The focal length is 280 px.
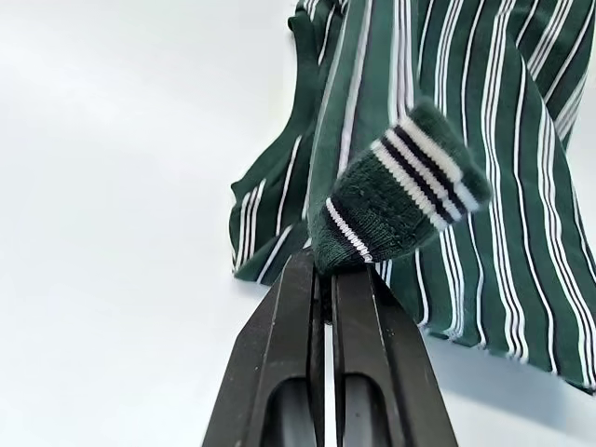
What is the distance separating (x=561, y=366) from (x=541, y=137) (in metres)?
0.181

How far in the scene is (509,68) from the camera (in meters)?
0.248

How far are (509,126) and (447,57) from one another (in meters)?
0.083

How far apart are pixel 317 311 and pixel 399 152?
1.68 inches

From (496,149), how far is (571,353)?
16.4cm

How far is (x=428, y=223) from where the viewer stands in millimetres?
68

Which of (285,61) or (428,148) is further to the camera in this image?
(285,61)

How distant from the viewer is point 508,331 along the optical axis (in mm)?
188

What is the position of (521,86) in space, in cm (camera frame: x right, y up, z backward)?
(18.8, 13.5, -24.7)

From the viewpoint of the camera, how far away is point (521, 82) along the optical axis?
24.7cm

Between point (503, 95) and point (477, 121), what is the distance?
32 millimetres

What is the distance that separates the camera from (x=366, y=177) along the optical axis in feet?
0.217

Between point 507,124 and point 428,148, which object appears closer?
point 428,148

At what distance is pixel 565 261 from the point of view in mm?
211

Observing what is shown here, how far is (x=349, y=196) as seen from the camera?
0.068 m

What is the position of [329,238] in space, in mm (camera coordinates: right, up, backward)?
(5, 0, -72)

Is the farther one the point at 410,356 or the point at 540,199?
the point at 540,199

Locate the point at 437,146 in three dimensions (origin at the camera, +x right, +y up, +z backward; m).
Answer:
(0.030, 0.022, -0.066)

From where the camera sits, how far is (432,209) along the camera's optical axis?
0.068 m

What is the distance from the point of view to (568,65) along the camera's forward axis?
0.833 ft
